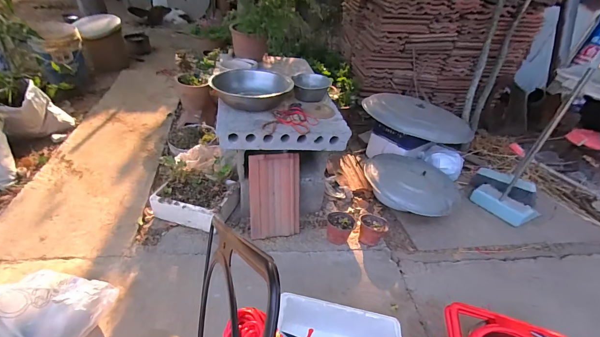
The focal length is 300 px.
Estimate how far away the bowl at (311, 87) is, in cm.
130.3
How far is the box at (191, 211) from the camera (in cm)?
130.2
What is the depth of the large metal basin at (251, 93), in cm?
121.9
